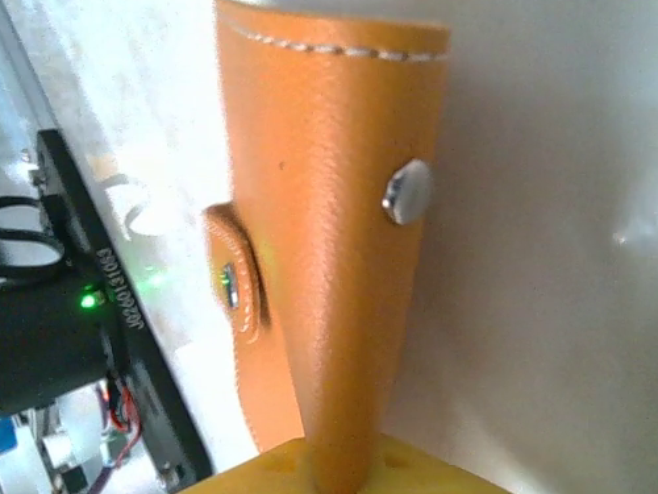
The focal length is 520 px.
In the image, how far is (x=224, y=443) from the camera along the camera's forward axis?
20.5cm

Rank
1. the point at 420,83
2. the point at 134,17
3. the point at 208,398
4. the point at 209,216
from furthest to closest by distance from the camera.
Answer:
the point at 208,398, the point at 134,17, the point at 209,216, the point at 420,83

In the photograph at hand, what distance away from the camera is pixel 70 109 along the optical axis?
0.245m

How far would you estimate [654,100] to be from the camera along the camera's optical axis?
0.060 m

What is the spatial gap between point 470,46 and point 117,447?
11.63 inches

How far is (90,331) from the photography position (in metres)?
0.241

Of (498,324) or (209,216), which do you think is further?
(209,216)

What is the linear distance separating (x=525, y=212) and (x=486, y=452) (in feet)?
0.154

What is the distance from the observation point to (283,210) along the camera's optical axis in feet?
0.205

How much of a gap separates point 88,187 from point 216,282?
0.176 m

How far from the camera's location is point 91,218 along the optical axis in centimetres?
25.6

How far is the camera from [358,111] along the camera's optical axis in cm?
5.2

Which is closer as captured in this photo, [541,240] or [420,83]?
[420,83]

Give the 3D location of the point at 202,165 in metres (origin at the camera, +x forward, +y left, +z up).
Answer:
(0.153, 0.037, 0.024)

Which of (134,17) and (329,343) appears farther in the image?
(134,17)

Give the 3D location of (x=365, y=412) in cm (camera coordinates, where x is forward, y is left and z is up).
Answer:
(6.4, -0.5, -2.1)

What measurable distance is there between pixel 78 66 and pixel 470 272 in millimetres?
201

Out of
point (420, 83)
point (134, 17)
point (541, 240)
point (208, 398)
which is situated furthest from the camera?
point (208, 398)

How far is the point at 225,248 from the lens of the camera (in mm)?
104

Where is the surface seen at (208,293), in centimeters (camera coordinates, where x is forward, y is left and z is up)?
(17.5, 4.1, -1.6)

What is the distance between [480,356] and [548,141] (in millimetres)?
38

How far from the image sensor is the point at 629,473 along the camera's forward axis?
0.242ft

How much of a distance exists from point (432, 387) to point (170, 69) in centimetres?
11.6
